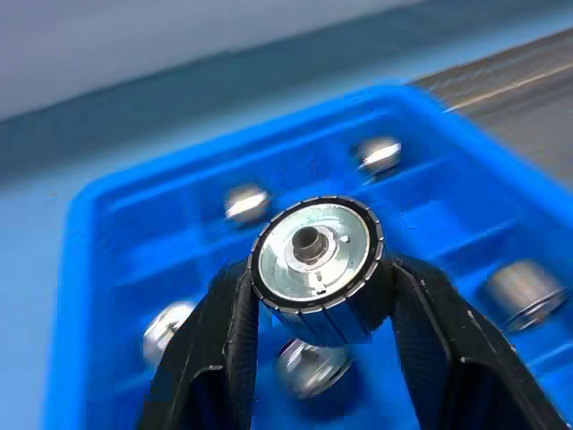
How far away does pixel (444, 139) sit from the point where this was shot?
1: 413 mm
2: 875 mm
3: 195 mm
Answer:
3
Measure pixel (444, 139) to pixel (245, 166), straight line.
1: 175 mm
2: 113 mm
Answer:
2
Pixel (245, 166) is how far from the camera?
1: 208 mm
2: 67 mm
3: 118 mm
Answer:
1
Find the depth of pixel (187, 376).
1: 62 mm
2: 124 mm
3: 252 mm
Answer:
1
Check whether pixel (528, 332) lies at a greater depth than pixel (357, 305).
1: No
2: Yes
Answer:
2
What is the distance between the camera and pixel (373, 172)?
1: 222 mm
2: 112 mm
Answer:
1
Distance from camera to pixel (284, 234): does it exceed 50 mm?
1: Yes
2: No
Answer:
1
